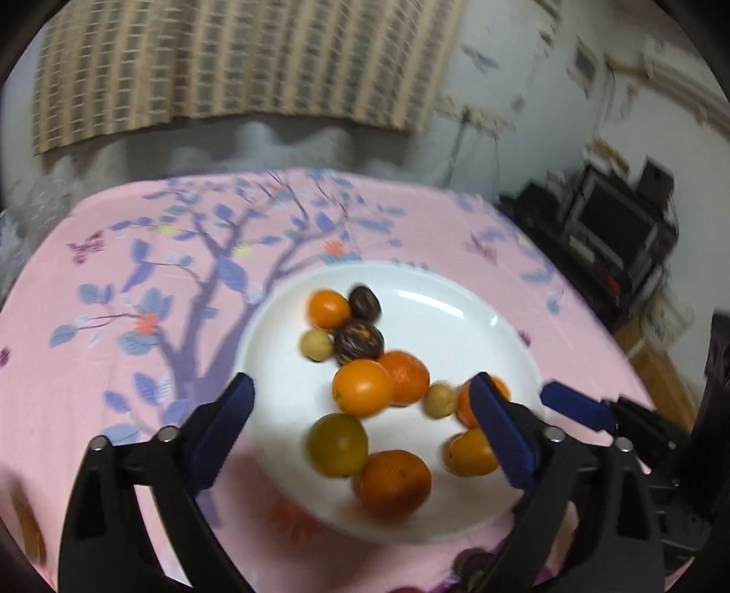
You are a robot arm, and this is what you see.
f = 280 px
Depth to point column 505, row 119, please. 904 millimeters
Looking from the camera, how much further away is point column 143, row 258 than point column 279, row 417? 74 millimeters
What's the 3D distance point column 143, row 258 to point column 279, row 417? 243 millimeters
